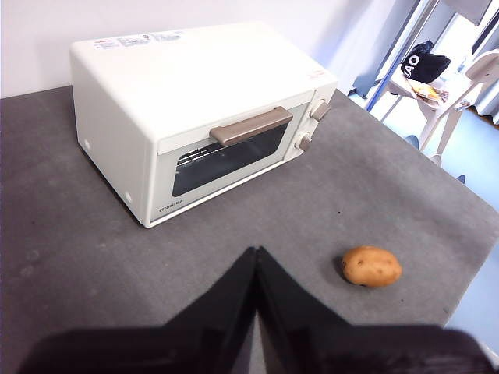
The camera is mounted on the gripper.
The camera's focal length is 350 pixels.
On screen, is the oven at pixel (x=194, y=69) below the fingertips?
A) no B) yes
A

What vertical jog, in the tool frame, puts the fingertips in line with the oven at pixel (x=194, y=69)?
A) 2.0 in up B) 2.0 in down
A

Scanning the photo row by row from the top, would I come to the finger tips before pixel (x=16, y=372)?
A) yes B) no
A

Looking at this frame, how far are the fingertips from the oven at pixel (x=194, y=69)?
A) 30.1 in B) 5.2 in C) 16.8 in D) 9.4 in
C

